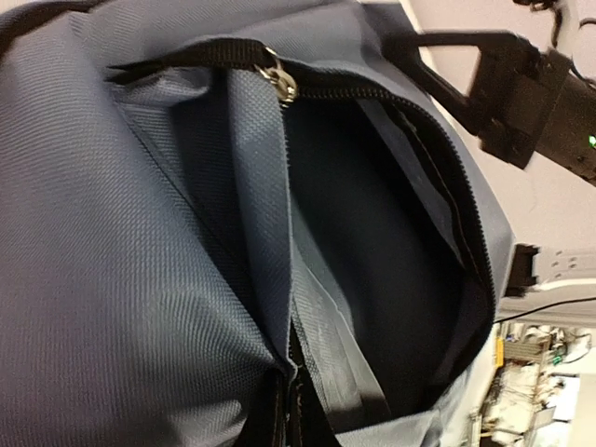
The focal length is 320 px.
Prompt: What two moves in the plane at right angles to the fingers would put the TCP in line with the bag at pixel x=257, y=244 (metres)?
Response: 0.009 m left, 0.043 m up

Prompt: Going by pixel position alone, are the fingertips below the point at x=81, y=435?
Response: no

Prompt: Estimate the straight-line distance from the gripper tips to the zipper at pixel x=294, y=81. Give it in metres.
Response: 0.093 m

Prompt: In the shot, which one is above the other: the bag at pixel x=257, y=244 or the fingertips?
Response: the bag at pixel x=257, y=244

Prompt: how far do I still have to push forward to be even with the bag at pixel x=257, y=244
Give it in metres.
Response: 0.013 m

